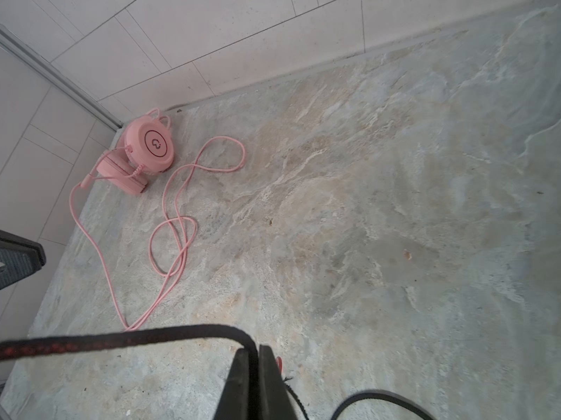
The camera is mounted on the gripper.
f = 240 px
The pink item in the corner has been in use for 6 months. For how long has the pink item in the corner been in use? The pink item has been in use for 6 months.
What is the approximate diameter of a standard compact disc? A standard compact disc is approximately 12 centimetres in diameter.
I need the depth offset of the pink headphones at (147, 151) relative to pixel (484, 335), please. Tell me briefly. Just about 22.0 centimetres.
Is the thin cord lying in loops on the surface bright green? No, it is pink.
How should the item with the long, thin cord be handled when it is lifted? It should be gripped gently by its rounded body, without pulling on the cord.
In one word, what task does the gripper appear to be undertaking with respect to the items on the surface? Grasping
